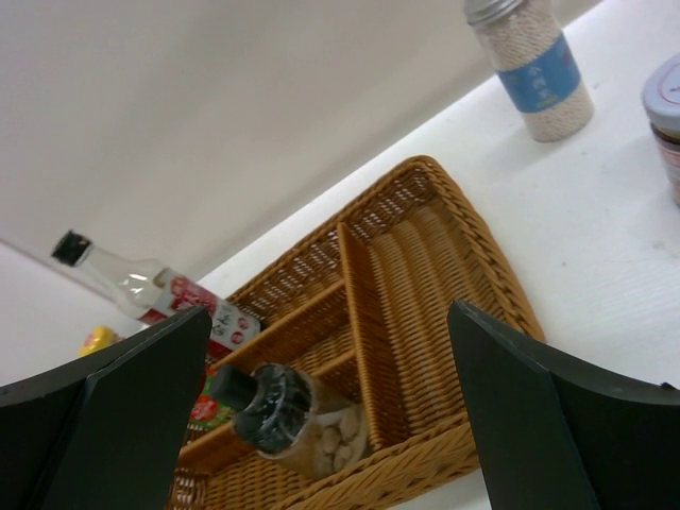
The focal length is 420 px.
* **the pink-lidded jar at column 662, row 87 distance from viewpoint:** 23.9 centimetres.
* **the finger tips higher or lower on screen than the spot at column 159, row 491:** Higher.
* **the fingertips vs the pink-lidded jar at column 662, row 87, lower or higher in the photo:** Lower.
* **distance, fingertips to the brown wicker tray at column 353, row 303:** 22.2 centimetres.
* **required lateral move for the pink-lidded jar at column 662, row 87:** Right.
